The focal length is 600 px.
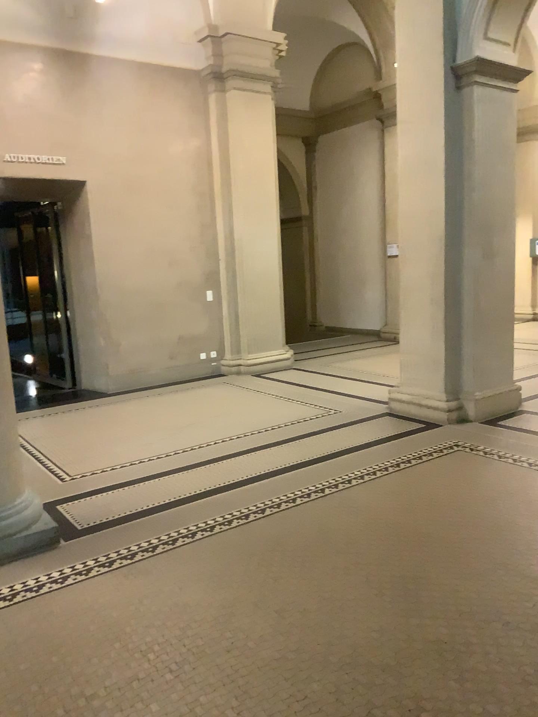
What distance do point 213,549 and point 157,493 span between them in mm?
992

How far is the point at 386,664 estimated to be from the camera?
229 centimetres

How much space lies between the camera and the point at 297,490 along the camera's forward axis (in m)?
4.06

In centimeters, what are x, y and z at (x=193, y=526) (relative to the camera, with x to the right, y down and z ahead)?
(-45, 105, 357)

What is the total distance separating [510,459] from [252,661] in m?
2.74

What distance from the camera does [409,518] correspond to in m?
3.55

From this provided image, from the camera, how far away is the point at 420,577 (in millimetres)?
2881

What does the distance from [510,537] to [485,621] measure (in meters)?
0.83

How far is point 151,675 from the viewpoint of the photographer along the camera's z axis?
7.54ft

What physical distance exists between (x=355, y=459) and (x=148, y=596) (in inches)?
85.3

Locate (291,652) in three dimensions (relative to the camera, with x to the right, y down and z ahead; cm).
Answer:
(9, 120, 238)

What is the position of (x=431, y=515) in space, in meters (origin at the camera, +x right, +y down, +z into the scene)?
(0.98, 0.99, 3.57)

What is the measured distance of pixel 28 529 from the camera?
339 centimetres

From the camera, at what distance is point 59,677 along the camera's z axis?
7.59 feet

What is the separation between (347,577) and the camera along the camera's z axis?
9.58 ft

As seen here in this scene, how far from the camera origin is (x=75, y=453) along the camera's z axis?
191 inches
